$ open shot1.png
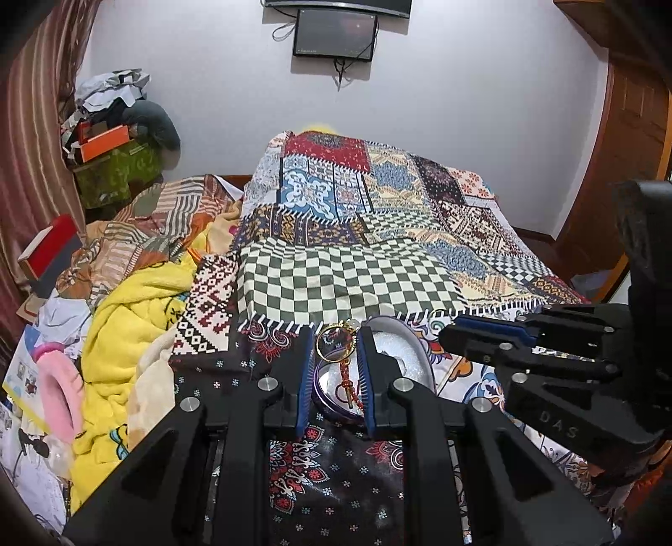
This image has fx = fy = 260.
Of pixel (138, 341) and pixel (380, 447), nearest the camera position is pixel (380, 447).
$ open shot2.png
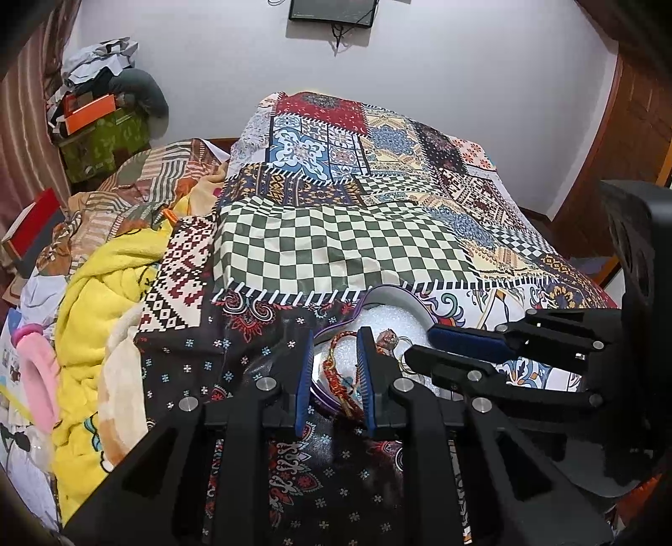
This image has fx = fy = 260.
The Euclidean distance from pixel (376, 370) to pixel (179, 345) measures 14.9 cm.
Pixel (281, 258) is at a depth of 22.9 cm.
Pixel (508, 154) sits 138.3 cm from the camera.
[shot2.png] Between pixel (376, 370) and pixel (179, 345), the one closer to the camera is pixel (376, 370).
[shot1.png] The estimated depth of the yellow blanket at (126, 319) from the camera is 26.5 cm.
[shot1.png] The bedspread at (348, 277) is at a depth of 29.3 cm.
